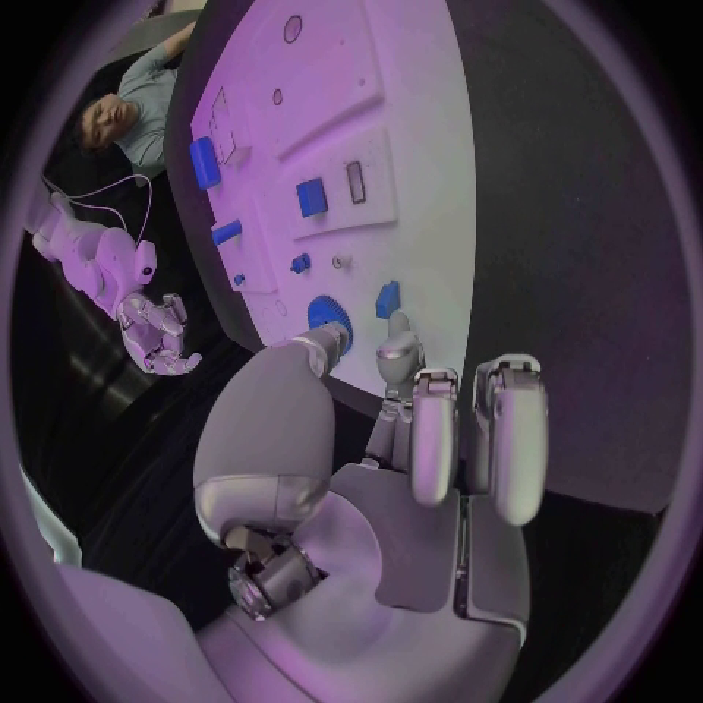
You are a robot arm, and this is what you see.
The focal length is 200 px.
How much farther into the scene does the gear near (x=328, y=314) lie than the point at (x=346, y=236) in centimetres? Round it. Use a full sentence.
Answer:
The depth gap between the point at (x=346, y=236) and the farther gear near (x=328, y=314) is 5 cm.
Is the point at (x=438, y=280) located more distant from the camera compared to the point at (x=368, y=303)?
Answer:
No
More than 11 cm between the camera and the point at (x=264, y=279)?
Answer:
Yes
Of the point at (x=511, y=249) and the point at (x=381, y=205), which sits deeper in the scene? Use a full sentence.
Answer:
Of the pair the point at (x=511, y=249) and the point at (x=381, y=205), the one farther out is the point at (x=381, y=205).
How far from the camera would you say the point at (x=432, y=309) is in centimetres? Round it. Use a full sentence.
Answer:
The camera is separated from the point at (x=432, y=309) by 15 cm.
